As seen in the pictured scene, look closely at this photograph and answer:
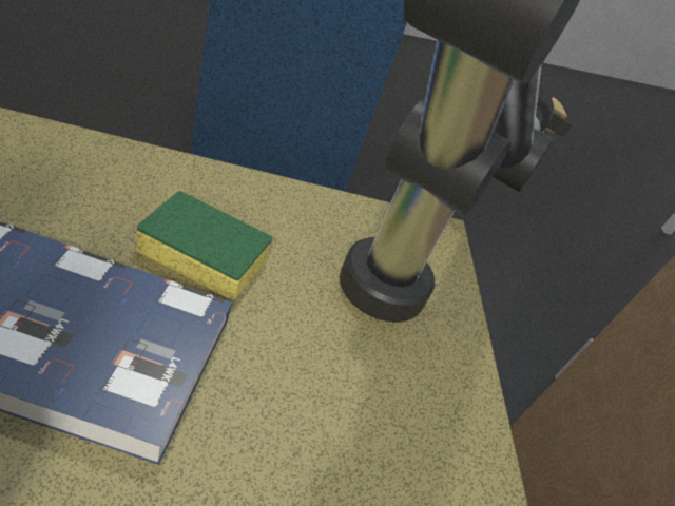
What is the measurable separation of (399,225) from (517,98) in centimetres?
15.2

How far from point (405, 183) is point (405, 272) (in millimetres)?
94

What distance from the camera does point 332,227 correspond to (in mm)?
658

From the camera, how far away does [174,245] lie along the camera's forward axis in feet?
1.709

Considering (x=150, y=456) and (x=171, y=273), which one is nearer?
(x=150, y=456)

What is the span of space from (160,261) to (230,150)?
1.466m

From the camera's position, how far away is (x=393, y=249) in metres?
0.535

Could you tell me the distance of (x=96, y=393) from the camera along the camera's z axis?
40.4 centimetres

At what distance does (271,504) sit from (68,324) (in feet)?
0.683

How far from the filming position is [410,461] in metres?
0.468

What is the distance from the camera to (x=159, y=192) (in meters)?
0.617

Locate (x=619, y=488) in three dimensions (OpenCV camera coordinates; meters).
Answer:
(0.401, 0.335, 0.798)

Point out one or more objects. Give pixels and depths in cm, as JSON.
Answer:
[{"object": "book", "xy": [99, 344], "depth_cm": 43.2}, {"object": "sponge", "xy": [204, 244], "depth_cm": 53.2}]

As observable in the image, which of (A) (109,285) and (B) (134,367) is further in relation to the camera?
(A) (109,285)

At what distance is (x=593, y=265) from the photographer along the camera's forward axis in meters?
2.298

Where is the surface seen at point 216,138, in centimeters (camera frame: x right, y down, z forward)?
(-41.2, -39.0, 191.6)

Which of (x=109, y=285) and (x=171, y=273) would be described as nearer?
(x=109, y=285)

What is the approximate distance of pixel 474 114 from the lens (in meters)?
0.387
